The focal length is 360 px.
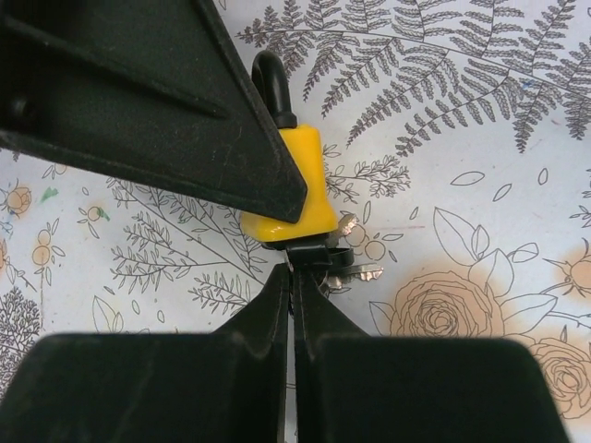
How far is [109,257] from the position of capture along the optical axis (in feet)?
0.62

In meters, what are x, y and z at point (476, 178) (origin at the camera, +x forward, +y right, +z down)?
(0.141, 0.071, -0.018)

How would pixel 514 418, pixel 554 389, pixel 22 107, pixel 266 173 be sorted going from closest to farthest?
pixel 514 418
pixel 22 107
pixel 266 173
pixel 554 389

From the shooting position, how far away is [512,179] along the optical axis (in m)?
0.14

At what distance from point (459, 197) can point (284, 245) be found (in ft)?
0.24

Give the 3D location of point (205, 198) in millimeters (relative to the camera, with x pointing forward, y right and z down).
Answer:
(99, -25, -7)

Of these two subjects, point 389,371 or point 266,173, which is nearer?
point 389,371

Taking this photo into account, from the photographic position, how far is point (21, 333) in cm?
19.9

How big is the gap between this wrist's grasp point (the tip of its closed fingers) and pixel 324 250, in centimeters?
3.4

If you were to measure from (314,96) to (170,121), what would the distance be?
3.51 inches

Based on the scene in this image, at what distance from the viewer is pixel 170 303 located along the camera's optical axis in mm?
174

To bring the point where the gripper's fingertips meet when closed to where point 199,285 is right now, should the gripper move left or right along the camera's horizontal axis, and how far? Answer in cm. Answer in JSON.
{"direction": "left", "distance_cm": 4.4}

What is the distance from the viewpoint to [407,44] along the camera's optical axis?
0.16 m

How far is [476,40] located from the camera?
0.15m

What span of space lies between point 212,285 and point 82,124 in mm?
99

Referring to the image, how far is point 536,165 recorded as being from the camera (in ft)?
0.45

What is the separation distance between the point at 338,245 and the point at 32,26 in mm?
118

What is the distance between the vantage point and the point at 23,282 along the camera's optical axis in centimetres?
20.3

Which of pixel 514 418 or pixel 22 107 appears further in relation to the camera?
pixel 22 107

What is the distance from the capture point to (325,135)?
162mm

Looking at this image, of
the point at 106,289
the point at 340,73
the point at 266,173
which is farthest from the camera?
the point at 106,289

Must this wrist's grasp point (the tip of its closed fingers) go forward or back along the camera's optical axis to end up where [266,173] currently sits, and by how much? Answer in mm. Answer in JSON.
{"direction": "back", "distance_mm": 46}

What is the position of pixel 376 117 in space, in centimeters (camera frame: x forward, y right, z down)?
(15.6, 3.5, -4.6)

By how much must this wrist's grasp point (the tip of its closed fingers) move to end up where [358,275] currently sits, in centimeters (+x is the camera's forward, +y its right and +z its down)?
(0.1, 2.7, 0.2)

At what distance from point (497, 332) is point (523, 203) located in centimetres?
4.9

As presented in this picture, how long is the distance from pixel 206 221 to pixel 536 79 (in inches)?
5.94

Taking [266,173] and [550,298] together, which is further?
[550,298]
